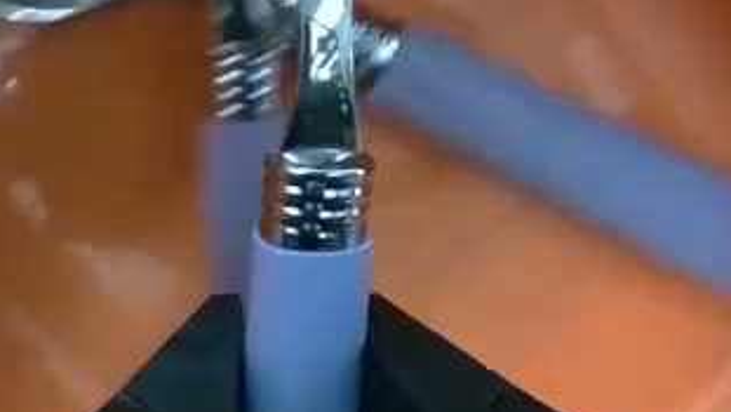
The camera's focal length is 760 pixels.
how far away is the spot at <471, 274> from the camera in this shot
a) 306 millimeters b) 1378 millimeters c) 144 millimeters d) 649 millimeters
c
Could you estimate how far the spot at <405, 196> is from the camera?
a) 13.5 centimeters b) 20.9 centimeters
a
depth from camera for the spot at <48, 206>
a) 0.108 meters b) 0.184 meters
a
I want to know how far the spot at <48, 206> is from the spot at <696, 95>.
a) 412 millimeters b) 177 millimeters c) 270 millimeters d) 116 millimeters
d
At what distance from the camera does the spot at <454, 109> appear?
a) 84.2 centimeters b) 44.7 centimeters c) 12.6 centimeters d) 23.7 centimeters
c
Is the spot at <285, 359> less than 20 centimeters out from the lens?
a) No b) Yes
b
